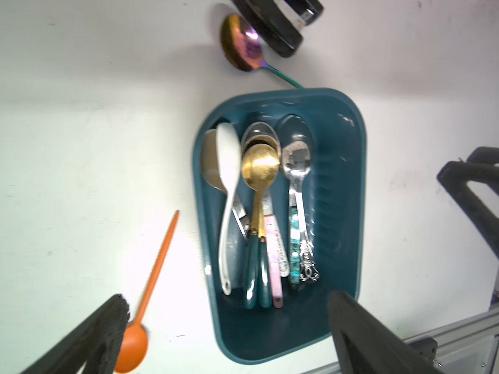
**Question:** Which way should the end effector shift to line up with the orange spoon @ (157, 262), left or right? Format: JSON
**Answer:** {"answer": "left"}

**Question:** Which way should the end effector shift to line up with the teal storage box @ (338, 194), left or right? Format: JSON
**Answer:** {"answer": "right"}

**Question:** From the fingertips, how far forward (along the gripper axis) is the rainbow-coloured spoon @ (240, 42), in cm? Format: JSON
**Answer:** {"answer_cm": 17.3}

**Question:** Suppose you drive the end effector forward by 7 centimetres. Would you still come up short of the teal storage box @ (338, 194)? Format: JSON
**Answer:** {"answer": true}

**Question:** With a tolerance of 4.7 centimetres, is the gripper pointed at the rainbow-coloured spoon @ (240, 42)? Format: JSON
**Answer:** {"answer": false}

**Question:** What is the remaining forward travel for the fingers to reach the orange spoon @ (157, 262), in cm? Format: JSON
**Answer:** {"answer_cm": 10.9}

